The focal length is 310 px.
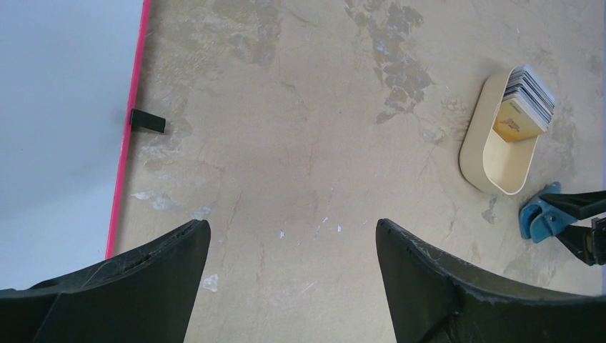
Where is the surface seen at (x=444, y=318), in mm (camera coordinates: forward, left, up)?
(77, -34, -36)

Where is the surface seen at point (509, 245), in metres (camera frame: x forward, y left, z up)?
(0.493, -0.327, -0.115)

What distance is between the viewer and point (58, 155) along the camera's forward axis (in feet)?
0.753

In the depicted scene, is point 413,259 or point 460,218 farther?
point 460,218

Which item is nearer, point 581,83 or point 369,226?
point 369,226

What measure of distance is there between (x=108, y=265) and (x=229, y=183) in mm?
224

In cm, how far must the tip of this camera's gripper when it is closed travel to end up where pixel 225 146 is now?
18.4

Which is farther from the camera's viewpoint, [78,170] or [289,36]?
[289,36]

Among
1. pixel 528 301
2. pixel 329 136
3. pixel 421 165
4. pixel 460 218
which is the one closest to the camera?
pixel 528 301

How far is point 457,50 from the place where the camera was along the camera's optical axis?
45.0cm

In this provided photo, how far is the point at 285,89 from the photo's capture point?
1.100ft

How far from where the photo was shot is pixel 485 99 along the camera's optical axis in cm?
45.1

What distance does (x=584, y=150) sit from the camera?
1.956 ft

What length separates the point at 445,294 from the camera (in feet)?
0.249

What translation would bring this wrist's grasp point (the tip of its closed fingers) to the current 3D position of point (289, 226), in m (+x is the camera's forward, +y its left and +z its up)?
(0.187, 0.012, -0.031)

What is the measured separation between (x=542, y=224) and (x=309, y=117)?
43.3 cm

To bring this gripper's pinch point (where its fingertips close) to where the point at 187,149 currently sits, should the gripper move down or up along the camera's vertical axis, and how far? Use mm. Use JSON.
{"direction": "up", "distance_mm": 49}

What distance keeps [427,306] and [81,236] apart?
0.844 feet

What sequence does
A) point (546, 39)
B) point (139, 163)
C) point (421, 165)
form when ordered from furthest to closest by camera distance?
1. point (546, 39)
2. point (421, 165)
3. point (139, 163)

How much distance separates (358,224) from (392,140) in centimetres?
11.7

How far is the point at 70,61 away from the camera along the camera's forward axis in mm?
232

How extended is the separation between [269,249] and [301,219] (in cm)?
4.9

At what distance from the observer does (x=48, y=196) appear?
0.225 metres

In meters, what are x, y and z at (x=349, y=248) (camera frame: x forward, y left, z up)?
(0.366, -0.050, -0.088)

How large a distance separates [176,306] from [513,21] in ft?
2.083

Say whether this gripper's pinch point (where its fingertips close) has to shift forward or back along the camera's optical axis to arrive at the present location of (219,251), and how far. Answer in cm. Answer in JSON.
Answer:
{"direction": "forward", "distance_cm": 15.5}

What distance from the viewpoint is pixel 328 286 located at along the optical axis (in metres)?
0.354
